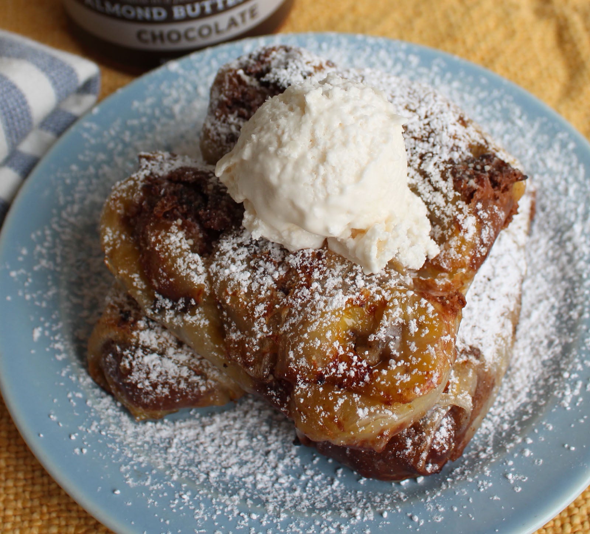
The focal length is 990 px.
Prompt: Tell me the width of the scoop of whipped cream at (330, 175) in the real world. Report lengths in cm. Roughly is fine. Leave out the unit.
Response: 7

Prompt: Width of the dessert at (319, 295) please. Report lengths in cm. Roughly is fine. Leave out the unit.
Response: 13

